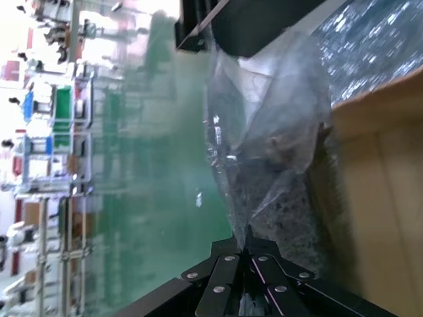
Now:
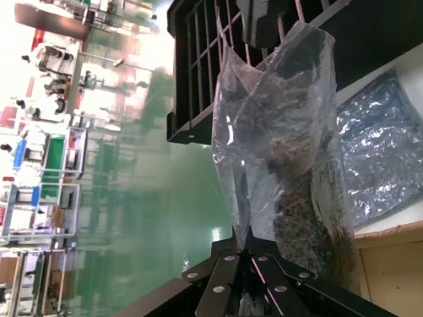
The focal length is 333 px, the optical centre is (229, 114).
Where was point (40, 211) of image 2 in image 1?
[55, 160]
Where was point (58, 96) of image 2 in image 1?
[59, 45]
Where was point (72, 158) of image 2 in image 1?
[80, 108]
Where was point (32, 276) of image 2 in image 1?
[55, 218]
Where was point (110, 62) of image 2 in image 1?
[108, 8]
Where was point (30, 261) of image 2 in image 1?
[52, 206]
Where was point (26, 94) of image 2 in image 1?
[27, 46]
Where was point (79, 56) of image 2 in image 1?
[76, 1]
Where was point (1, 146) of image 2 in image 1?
[9, 99]
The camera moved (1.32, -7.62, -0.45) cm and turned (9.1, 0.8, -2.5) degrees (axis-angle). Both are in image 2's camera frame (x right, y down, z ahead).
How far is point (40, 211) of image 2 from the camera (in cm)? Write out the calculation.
In image 1: (55, 160)
Lens distortion: small
Without the rotation = (55, 160) rotated by (-9.1, -0.8, 2.5) degrees = (40, 208)
Shift in y = 208 - 211 = -3 px, too small to triangulate
Depth: about 595.1 cm
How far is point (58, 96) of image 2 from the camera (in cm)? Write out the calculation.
In image 1: (59, 45)
Lens distortion: small
Without the rotation = (59, 45) rotated by (-9.1, -0.8, 2.5) degrees = (59, 91)
Shift in y = 91 - 96 = -5 px, too small to triangulate
Depth: about 471.0 cm
